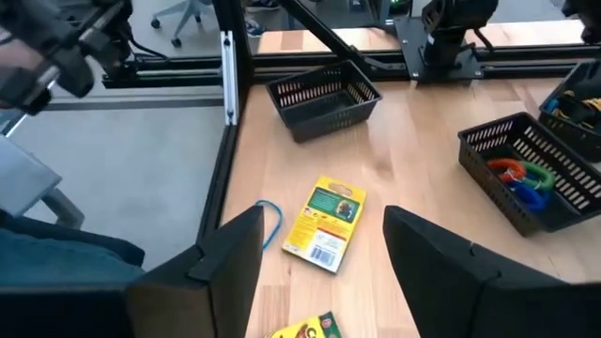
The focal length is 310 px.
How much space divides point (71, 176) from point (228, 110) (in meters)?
1.438

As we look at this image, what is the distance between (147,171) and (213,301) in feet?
5.293

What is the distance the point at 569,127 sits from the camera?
407mm

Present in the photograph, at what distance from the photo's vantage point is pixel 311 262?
357 millimetres

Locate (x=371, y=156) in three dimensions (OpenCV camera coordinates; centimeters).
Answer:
(10.9, -1.6, 45.7)

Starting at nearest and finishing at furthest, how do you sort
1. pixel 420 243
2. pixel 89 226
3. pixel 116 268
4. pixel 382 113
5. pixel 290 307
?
pixel 420 243, pixel 290 307, pixel 382 113, pixel 116 268, pixel 89 226

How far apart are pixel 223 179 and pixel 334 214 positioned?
171 mm

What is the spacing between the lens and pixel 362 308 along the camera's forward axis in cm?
33.1

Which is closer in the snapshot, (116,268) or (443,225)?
(443,225)

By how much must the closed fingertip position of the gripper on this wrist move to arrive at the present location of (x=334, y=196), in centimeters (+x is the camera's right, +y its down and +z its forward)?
(3.7, 2.0, 29.4)

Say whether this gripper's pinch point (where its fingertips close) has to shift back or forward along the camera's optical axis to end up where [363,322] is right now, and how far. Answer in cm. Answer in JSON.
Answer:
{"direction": "forward", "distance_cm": 21.4}

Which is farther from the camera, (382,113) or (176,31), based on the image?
(176,31)

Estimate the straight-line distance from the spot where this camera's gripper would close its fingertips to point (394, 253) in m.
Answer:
0.025

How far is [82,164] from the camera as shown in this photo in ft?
5.122

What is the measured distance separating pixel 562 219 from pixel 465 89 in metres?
0.259

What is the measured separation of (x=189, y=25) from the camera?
234.0cm

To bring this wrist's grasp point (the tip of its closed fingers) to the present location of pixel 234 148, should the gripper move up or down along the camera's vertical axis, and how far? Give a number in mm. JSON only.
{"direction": "up", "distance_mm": 48}

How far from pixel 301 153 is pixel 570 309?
431 millimetres

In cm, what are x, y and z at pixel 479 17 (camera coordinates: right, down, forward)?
(27.2, -22.5, 45.4)

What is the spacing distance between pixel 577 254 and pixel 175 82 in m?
0.663

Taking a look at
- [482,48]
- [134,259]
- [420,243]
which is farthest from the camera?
[134,259]

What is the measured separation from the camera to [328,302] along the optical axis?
1.105 feet

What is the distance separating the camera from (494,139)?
0.433 metres

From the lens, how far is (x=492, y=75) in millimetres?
542

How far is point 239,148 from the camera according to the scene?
48.6 cm

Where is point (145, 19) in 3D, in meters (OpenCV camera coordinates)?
(-1.252, -1.207, 2.472)

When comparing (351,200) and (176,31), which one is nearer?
(351,200)
